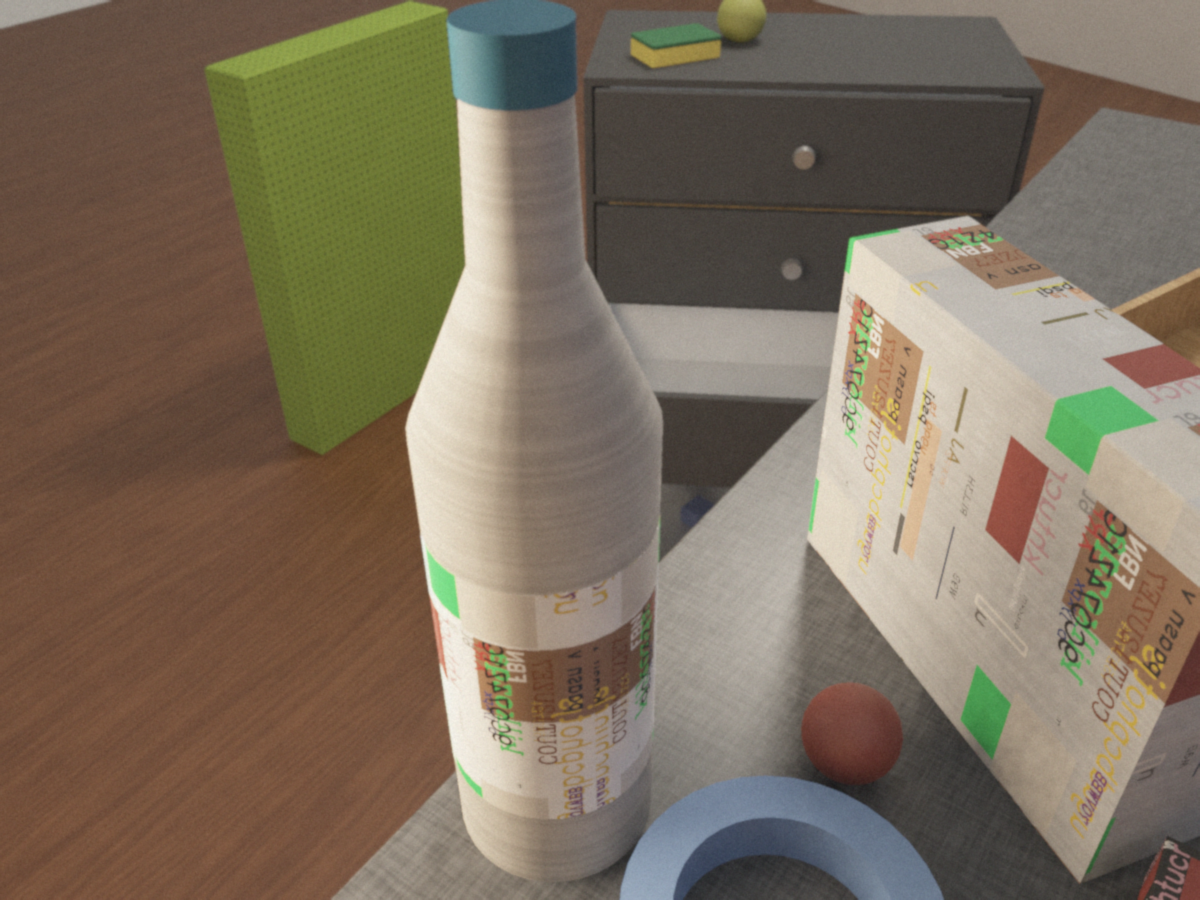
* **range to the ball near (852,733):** 16.1 inches
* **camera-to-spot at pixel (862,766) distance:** 16.1 inches
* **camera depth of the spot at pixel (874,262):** 17.1 inches
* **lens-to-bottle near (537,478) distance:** 11.3 inches
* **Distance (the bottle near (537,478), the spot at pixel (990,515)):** 7.8 inches
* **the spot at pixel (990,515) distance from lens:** 15.7 inches
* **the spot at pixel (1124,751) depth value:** 14.0 inches
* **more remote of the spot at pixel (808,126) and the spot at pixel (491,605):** the spot at pixel (808,126)
